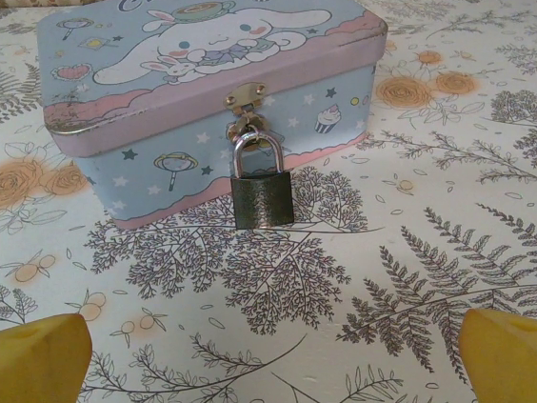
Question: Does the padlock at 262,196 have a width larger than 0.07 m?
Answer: no

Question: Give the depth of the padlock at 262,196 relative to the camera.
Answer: about 0.195 m

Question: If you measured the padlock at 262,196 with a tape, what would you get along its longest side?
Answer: about 0.051 m

